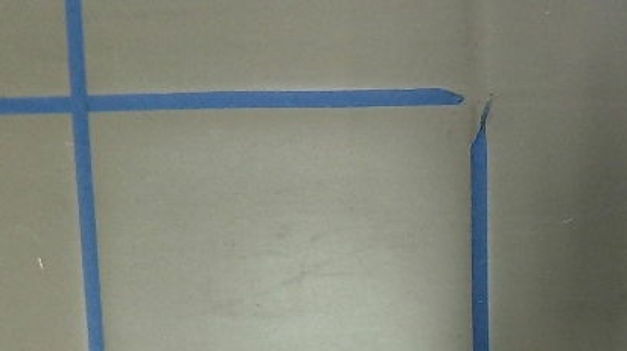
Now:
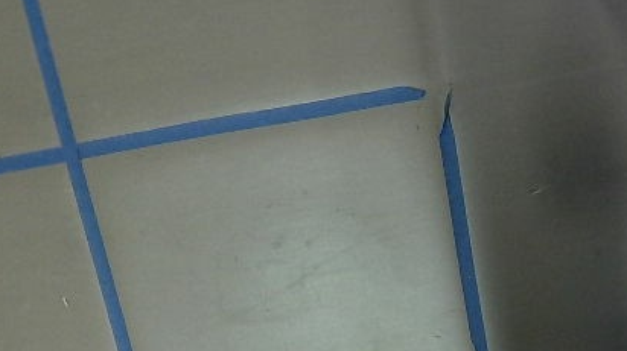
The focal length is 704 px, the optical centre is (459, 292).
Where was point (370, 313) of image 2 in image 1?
[368, 325]
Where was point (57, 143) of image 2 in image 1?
[66, 91]
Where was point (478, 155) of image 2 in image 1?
[510, 173]
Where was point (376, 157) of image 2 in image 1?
[402, 158]
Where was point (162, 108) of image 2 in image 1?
[185, 74]
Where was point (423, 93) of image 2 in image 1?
[461, 99]
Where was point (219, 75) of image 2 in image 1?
[252, 49]
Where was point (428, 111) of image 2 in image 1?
[463, 118]
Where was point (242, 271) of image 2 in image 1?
[238, 259]
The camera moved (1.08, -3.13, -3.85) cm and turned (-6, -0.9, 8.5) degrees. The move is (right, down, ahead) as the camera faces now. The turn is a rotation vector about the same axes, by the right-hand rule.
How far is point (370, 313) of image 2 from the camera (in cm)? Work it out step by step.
Same point in image 1: (368, 325)
Lens distortion: small
Corrected for the turn = (368, 325) rotated by (6, 0.9, -8.5) degrees = (380, 264)
Parallax in y = 264 − 313 = -49 px
Pixels from centre = 264 − 292 = -28 px
Depth = (focal length × move down − pixels from centre × move ahead) ÷ parallax = (704 × (-3.13) − (-28) × (-3.85)) ÷ (-49) = (-2203.52 − 107.8) ÷ (-49) = -2311.32 ÷ (-49) = 47.2 cm
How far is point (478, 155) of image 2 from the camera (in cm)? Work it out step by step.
Same point in image 1: (510, 173)
Lens distortion: small
Corrected for the turn = (510, 173) rotated by (6, 0.9, -8.5) degrees = (498, 88)
Parallax in y = 88 − 155 = -67 px
Pixels from centre = 88 − 292 = -204 px
Depth = (focal length × move down − pixels from centre × move ahead) ÷ parallax = (704 × (-3.13) − (-204) × (-3.85)) ÷ (-67) = (-2203.52 − 785.4) ÷ (-67) = -2988.92 ÷ (-67) = 44.6 cm
